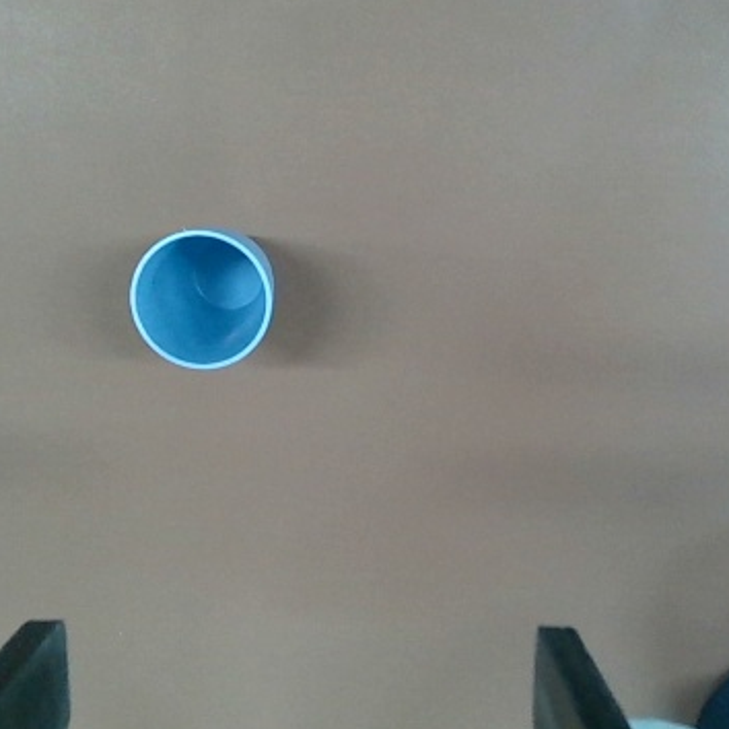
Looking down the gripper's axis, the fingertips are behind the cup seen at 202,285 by 0.390 m.
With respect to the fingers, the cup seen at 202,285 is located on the left.
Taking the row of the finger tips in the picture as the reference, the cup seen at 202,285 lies above it.
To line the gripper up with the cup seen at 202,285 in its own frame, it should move 0.094 m left and 0.063 m up.
